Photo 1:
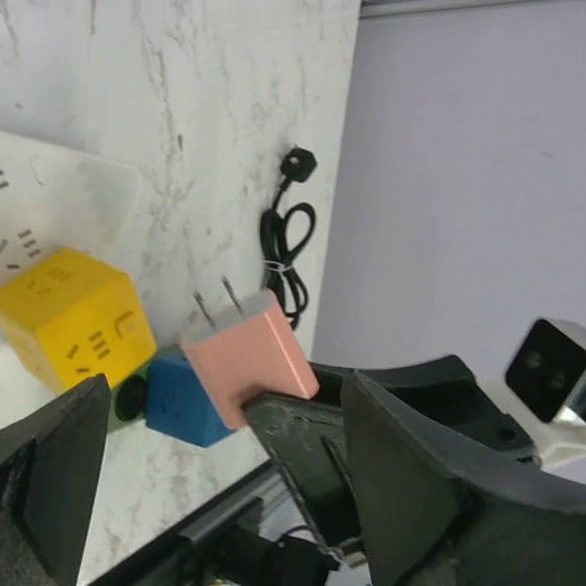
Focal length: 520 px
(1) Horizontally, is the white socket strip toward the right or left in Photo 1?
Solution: left
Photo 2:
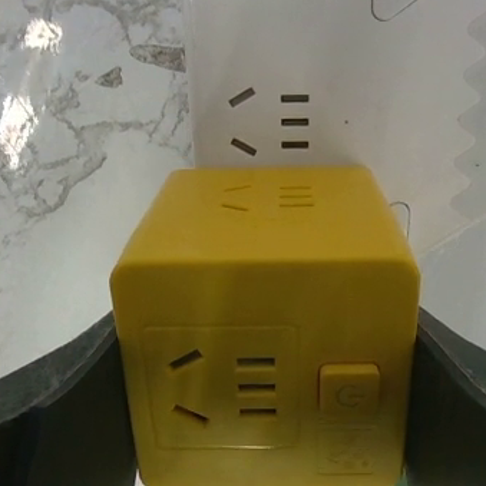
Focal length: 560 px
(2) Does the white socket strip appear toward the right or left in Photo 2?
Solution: right
